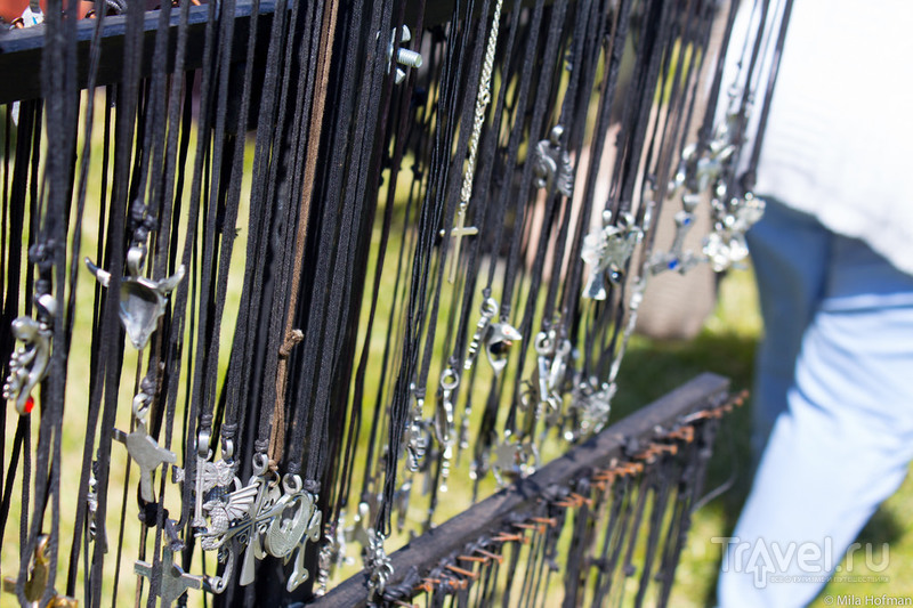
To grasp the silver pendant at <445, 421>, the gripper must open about 0.8 cm.
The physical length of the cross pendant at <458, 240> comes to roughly 3.4 cm.
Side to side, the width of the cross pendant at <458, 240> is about 1.6 cm.
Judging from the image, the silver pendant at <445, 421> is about 5.6 cm long.
